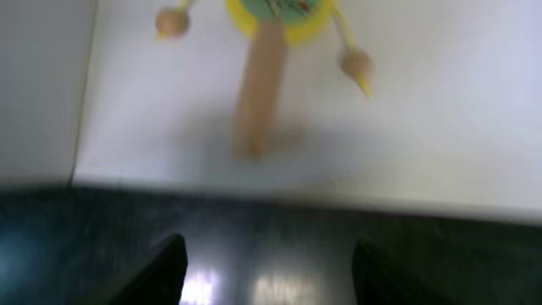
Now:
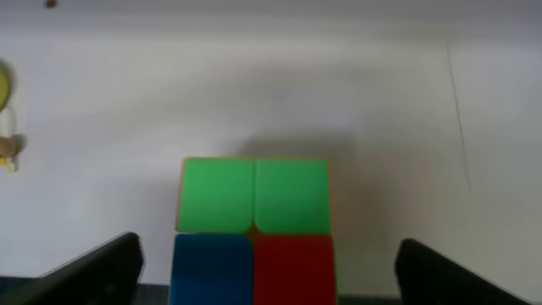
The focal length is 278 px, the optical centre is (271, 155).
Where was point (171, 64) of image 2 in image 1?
out of view
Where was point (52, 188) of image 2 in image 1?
[361, 119]
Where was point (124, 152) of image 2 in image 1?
[437, 79]
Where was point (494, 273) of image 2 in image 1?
out of view
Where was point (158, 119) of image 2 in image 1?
[471, 40]
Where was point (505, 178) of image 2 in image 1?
out of view
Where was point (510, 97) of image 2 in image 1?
out of view
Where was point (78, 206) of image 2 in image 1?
[395, 140]
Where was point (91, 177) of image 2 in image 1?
[403, 107]
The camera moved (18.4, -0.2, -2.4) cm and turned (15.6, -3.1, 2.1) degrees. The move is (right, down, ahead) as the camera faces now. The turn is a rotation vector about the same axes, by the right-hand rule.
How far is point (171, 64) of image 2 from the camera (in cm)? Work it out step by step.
Same point in image 1: out of view, so can't triangulate
Depth by eye: about 18.7 cm
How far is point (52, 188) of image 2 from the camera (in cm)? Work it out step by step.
Same point in image 1: (361, 119)
Lens distortion: small
With the camera's turn undone = (361, 119) rotated by (-15.6, 3.1, -2.1) degrees = (378, 192)
Parallax in x = 378 - 52 = 326 px
Pixels from centre = 378 - 271 = 107 px
Depth = (focal length * move right - pixels from centre * move ahead) / parallax = (278 * 18.4 - 107 * (-2.4)) / 326 = (5115.2 - (-256.8)) / 326 = 5372 / 326 = 16.5 cm
